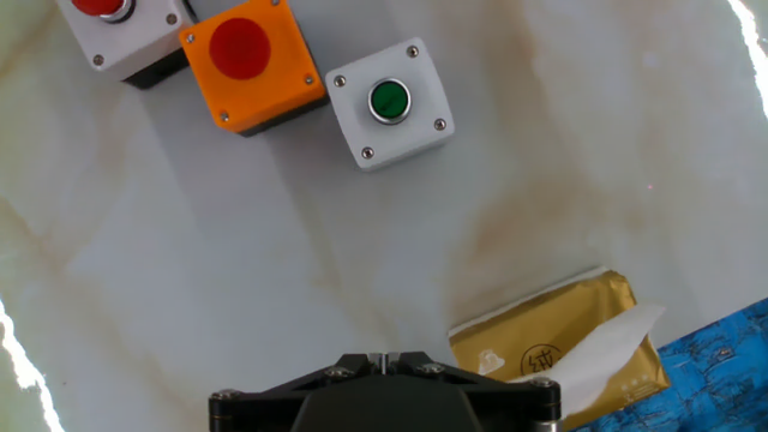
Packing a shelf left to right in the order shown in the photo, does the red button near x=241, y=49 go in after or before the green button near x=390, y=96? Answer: before
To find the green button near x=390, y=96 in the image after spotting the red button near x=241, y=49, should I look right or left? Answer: right
